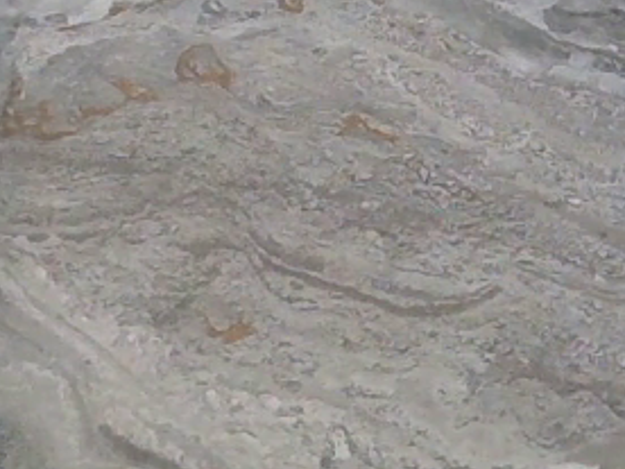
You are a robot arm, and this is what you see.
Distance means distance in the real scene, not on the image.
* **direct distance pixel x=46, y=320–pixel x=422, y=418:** 3.0 in.
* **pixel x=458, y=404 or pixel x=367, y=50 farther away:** Pixel x=367, y=50.
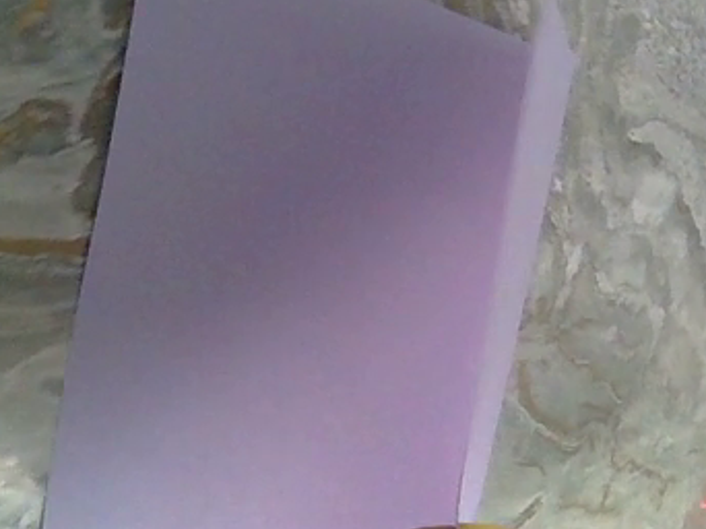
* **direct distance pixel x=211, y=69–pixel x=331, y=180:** 1.0 in.
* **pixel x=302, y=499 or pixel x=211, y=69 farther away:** Pixel x=302, y=499.
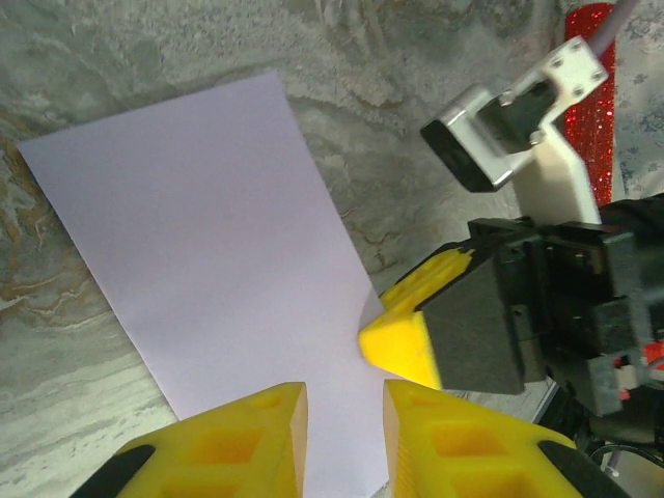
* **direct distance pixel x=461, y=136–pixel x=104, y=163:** 5.2 in.
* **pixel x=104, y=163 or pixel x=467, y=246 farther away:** Pixel x=467, y=246.
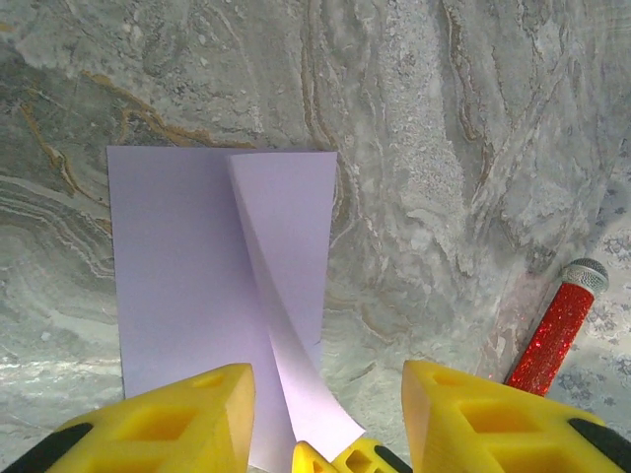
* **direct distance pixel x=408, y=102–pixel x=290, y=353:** 5.8 in.
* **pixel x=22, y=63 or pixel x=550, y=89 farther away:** Pixel x=550, y=89.
